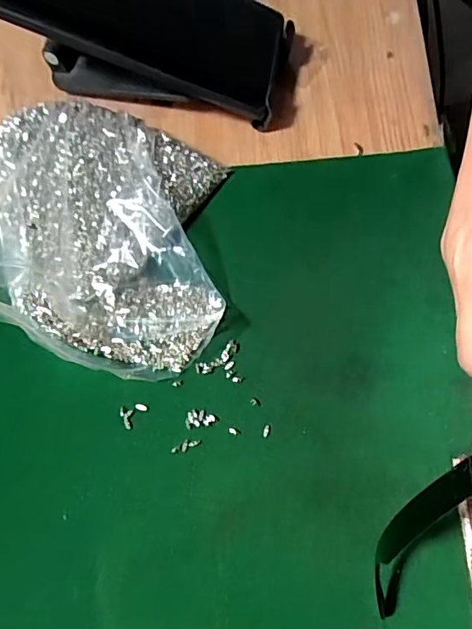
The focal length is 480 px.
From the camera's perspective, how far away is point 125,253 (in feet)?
1.007

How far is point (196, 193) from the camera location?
327 mm

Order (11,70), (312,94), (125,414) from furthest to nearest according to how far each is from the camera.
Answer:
(11,70), (312,94), (125,414)

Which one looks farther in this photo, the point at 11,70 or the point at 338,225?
the point at 11,70

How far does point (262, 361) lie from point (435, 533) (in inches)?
5.49

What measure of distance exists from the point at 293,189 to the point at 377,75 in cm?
10.8

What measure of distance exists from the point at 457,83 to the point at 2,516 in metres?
0.777

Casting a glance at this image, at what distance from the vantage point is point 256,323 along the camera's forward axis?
0.298m

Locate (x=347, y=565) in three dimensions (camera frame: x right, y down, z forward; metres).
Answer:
(0.060, 0.135, 0.233)

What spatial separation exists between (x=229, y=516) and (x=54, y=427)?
0.379ft

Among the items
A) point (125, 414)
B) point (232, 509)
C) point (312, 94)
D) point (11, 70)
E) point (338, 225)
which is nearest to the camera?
point (232, 509)

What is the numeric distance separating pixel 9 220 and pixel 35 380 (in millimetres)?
94

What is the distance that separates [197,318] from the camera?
0.299 metres

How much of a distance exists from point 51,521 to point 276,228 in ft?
0.729

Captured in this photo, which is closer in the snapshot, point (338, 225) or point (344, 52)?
point (338, 225)

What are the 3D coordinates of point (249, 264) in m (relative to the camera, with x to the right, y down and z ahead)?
(0.010, -0.028, 0.315)

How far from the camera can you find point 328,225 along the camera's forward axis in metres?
0.318

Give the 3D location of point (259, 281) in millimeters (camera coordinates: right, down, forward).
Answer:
(16, -18, 310)

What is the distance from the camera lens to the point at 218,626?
23.0cm

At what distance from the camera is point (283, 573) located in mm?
236

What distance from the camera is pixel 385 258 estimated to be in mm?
302

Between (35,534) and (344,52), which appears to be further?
(344,52)

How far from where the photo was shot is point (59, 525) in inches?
10.47
